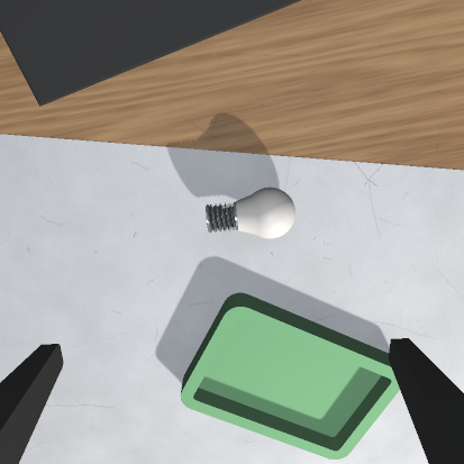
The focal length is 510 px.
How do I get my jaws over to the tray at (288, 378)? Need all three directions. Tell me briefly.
0.031 m to the right, 0.104 m down and 0.121 m forward.
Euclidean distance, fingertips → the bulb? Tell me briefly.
About 0.102 m from the bulb.
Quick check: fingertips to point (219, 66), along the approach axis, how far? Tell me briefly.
Close to 0.121 m.
